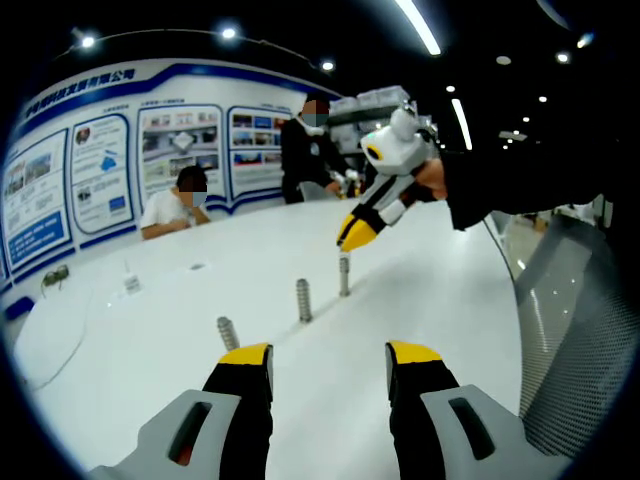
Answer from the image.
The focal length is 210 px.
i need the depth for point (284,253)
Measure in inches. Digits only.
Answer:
19.7
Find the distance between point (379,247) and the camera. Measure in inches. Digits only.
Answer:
19.8
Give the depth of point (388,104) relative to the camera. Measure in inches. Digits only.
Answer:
78.4
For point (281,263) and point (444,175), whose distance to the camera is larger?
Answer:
point (281,263)
